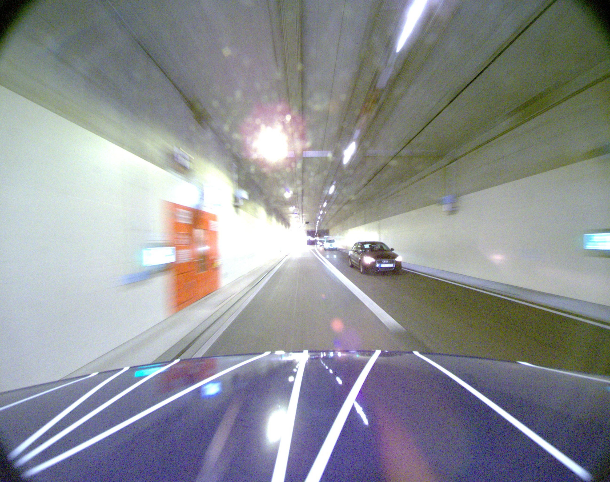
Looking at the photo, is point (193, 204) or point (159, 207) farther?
point (193, 204)

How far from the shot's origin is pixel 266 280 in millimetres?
9378

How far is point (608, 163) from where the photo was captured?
4156 millimetres

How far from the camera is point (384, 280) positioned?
8181mm

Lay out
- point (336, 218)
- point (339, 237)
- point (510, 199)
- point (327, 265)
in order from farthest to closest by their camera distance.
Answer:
point (339, 237) > point (336, 218) > point (327, 265) > point (510, 199)

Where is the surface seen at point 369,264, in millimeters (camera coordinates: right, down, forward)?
(2794, 921, 9493)

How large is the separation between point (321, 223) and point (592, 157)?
1621 inches

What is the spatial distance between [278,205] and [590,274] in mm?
18471

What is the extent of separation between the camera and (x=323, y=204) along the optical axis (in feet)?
66.6

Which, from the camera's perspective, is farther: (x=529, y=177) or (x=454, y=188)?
(x=454, y=188)

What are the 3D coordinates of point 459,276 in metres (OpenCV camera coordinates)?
(5.85, 1.25, 8.19)

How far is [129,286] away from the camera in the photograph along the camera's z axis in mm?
3416

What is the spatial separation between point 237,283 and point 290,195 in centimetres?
849

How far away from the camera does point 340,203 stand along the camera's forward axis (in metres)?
20.0

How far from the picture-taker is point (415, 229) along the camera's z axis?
1173 centimetres

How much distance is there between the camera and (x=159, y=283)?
418cm

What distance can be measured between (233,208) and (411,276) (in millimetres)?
7674

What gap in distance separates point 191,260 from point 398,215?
40.7ft

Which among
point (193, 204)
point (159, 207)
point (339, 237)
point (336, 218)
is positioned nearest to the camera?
point (159, 207)

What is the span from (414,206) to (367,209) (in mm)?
9401

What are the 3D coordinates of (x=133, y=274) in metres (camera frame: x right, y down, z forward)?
(-2.85, 0.51, 3.53)

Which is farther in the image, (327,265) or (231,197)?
(327,265)

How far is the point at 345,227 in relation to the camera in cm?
3493
